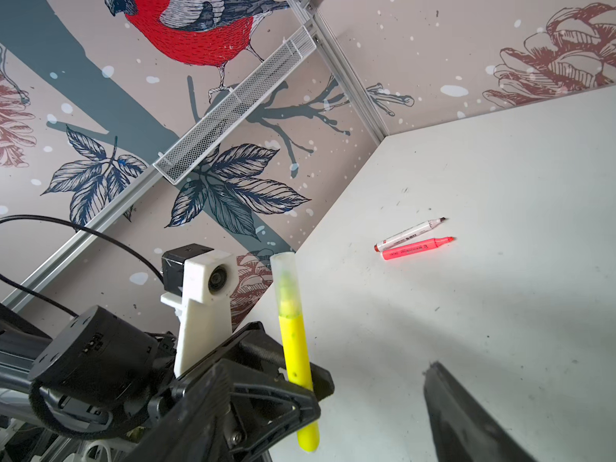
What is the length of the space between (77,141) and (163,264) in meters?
0.534

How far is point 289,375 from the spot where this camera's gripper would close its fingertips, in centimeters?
8.7

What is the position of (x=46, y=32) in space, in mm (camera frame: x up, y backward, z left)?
(344, -515, 481)

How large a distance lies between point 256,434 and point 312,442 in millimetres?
39

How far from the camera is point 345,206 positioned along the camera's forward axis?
2.250ft

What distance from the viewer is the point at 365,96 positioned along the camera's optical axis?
0.779m

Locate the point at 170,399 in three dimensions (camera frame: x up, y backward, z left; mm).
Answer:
(-104, -181, 90)

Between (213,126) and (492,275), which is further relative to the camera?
(213,126)

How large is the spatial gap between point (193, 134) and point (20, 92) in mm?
285

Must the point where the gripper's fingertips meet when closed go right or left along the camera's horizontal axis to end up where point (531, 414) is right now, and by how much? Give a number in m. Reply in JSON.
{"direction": "right", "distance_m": 0.191}

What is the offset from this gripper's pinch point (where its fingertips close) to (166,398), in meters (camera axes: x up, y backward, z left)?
(-0.054, -0.085, 0.099)

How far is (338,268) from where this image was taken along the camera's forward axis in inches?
21.11

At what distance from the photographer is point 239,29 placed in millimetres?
645

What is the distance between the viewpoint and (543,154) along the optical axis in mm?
365

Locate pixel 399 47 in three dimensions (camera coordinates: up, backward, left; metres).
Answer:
(0.416, -0.604, -0.222)

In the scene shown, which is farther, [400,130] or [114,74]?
[400,130]

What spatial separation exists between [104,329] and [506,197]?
494mm

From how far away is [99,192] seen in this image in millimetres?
579

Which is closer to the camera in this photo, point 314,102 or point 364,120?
point 314,102

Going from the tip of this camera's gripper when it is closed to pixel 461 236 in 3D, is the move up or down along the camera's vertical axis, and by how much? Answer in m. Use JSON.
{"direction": "up", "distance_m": 0.042}

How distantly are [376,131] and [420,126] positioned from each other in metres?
0.152

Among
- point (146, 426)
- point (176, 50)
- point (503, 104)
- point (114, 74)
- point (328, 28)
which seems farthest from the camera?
point (328, 28)

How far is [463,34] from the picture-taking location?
49.2cm

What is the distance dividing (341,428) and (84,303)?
0.587 metres

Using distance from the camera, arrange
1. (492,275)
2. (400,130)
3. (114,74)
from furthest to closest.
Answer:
(400,130) → (114,74) → (492,275)

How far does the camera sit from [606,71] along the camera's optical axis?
14.89 inches

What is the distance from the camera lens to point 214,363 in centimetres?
19.4
